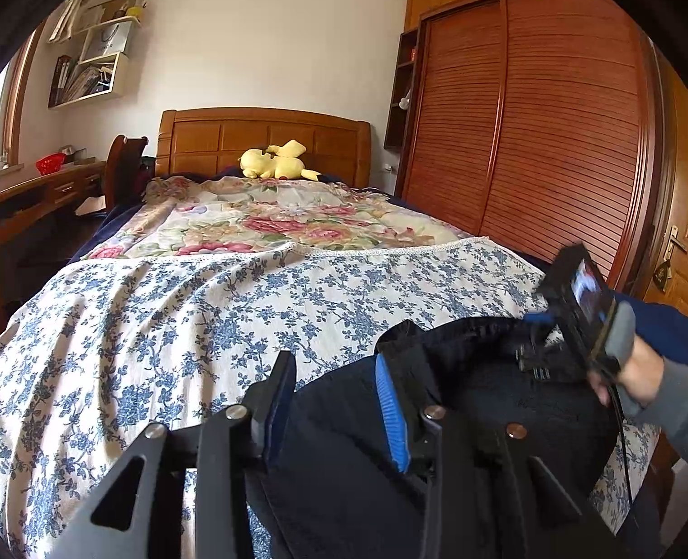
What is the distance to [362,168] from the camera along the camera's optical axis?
6.159ft

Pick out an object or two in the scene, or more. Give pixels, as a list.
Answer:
- large black fabric garment (350, 462)

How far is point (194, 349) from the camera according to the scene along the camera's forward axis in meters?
0.322

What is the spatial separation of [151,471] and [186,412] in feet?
0.812

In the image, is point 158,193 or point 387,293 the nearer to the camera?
point 387,293

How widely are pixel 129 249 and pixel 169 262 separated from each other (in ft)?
0.609

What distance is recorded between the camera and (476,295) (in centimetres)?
60.7

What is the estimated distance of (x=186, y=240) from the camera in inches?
27.24

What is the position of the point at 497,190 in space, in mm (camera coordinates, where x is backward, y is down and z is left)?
(-1038, -389, -666)

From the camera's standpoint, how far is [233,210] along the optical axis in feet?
3.356

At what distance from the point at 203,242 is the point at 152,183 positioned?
824 mm

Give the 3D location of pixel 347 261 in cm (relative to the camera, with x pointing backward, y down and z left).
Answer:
(-69.8, -4.5, -1.0)

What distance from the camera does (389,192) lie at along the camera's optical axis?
208.9 centimetres

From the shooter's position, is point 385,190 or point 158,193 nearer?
point 158,193

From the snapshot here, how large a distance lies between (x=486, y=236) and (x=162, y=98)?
2.050 metres

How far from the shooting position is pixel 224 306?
0.445 meters

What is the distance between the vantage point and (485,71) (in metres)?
0.939
